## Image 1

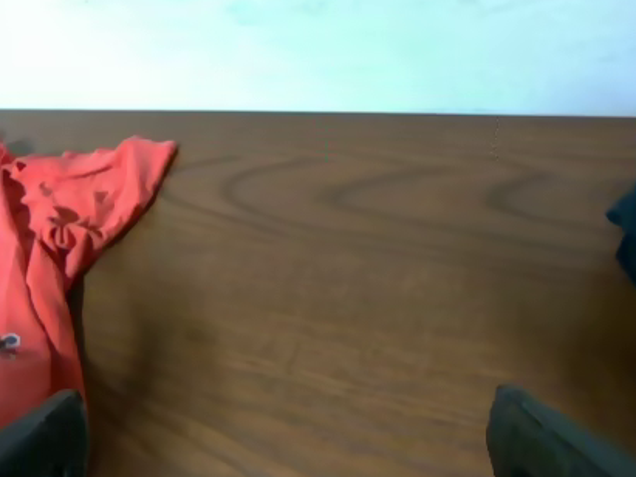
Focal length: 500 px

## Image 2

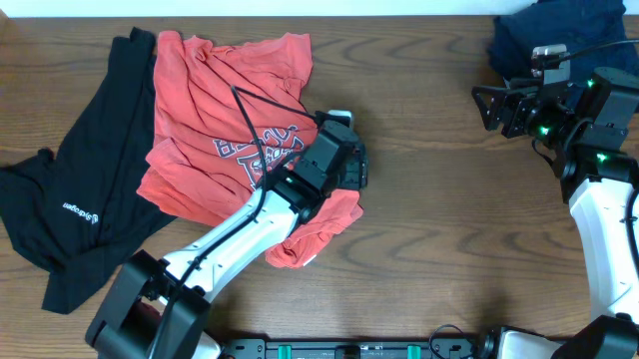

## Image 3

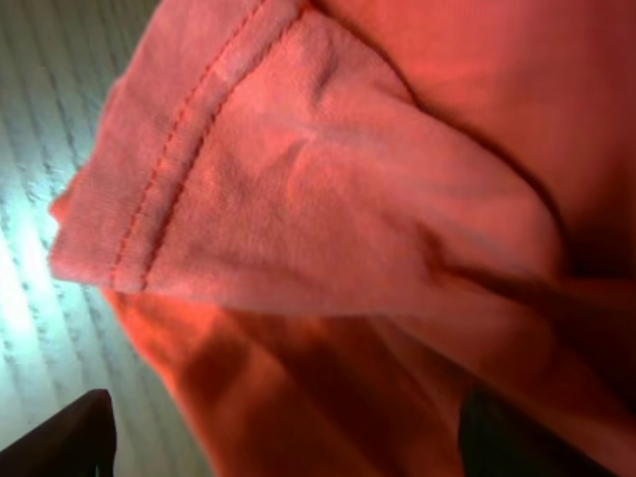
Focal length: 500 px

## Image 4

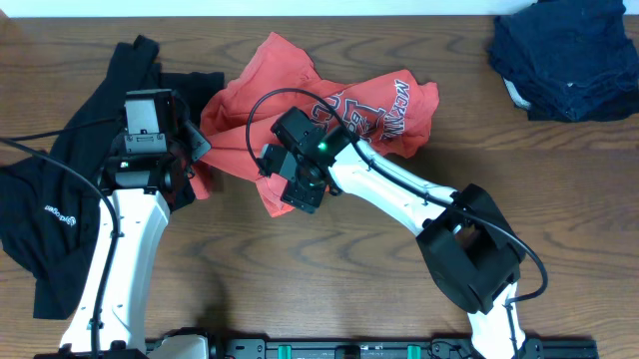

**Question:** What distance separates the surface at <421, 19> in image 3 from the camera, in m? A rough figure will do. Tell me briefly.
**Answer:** It's 0.13 m away.

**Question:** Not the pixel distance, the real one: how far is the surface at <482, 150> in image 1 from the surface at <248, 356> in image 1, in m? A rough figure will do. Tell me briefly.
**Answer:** ~0.26 m

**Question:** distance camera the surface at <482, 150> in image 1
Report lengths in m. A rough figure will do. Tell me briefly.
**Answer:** Approximately 0.43 m.

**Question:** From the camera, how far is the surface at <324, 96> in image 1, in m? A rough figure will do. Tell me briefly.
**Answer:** 0.50 m or so.

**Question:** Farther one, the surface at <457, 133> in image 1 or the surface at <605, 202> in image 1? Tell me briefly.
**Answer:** My answer is the surface at <457, 133> in image 1.

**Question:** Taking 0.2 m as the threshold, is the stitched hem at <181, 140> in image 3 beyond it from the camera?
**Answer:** no

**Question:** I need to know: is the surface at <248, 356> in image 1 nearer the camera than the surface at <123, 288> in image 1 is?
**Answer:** yes

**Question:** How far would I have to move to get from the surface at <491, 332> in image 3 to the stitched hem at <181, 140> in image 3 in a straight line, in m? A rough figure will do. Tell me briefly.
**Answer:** Roughly 0.09 m.

